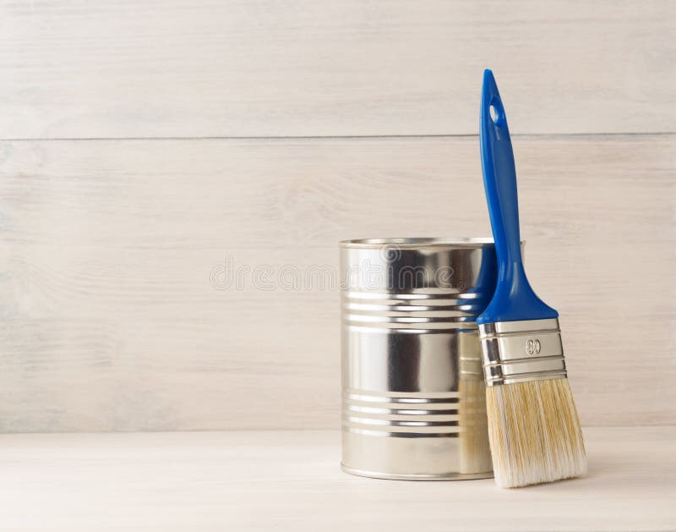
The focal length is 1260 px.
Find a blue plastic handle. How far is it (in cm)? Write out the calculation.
Position in the image: (504, 215)
Edges: (487, 70), (517, 319)
Span in the image = √((517 − 487)² + (319 − 70)²) = 251 px
True span ≈ 14.2 cm
Distance from the camera = focal length × true span ÷ span in the image = 1260 × 14.2 ÷ 251 = 71.3 cm
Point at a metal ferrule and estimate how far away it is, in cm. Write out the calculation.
Position in the image: (521, 351)
Edges: (482, 353), (563, 350)
Span in the image = √((563 − 482)² + (353 − 350)²) = 81 px
True span ≈ 4.5 cm
Distance from the camera = focal length × true span ÷ span in the image = 1260 × 4.5 ÷ 81 = 70.0 cm
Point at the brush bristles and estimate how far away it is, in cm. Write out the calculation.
Position in the image: (534, 433)
Edges: (521, 382), (546, 481)
Span in the image = √((546 − 521)² + (481 − 382)²) = 102 px
True span ≈ 5.7 cm
Distance from the camera = focal length × true span ÷ span in the image = 1260 × 5.7 ÷ 102 = 70.4 cm
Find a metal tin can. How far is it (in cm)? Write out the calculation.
Position in the image: (415, 357)
Edges: (413, 479), (415, 238)
Span in the image = √((415 − 413)² + (479 − 238)²) = 241 px
True span ≈ 13.7 cm
Distance from the camera = focal length × true span ÷ span in the image = 1260 × 13.7 ÷ 241 = 71.6 cm
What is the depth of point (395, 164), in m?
0.862
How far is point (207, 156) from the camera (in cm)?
86.2
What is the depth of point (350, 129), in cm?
86.0
